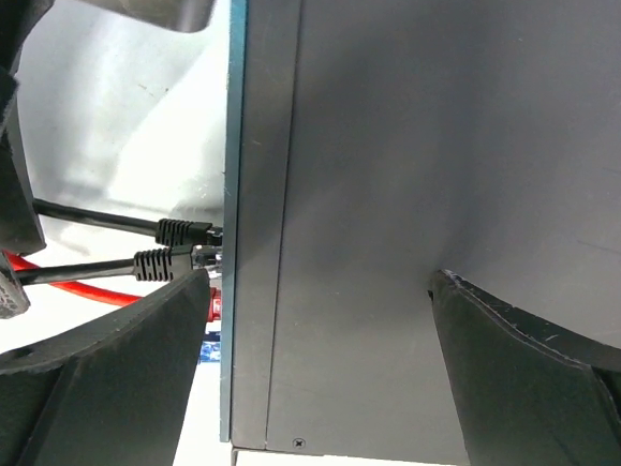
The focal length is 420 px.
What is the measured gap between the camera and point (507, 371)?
89mm

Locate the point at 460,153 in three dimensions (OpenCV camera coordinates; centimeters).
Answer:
(4.9, -2.6, 13.5)

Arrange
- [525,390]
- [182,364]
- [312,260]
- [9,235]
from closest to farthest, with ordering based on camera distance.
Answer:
[525,390]
[182,364]
[312,260]
[9,235]

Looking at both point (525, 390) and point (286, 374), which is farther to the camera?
point (286, 374)

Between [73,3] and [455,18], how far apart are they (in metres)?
0.14

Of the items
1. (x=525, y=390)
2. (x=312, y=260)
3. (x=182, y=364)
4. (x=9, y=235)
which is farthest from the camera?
(x=9, y=235)

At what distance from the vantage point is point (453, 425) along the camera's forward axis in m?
0.17

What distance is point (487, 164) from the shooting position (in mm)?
136

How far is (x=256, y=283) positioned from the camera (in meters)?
0.15

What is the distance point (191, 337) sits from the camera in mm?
131

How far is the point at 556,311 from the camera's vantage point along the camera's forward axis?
155 millimetres

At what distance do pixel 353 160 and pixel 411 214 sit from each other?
2.8 cm

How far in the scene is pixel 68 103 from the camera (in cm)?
17.4

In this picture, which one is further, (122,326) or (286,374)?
(286,374)

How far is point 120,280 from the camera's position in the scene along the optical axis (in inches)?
7.97

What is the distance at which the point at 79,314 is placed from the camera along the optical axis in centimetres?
21.1

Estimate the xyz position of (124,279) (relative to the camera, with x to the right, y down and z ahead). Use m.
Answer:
(-0.088, 0.022, 0.202)

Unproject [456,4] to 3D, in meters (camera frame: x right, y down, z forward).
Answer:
(0.043, -0.067, 0.120)

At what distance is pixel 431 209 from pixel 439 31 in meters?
0.06

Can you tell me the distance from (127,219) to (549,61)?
173 millimetres

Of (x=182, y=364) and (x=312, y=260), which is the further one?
(x=312, y=260)

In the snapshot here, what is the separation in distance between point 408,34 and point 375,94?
0.02 meters

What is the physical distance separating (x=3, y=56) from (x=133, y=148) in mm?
65
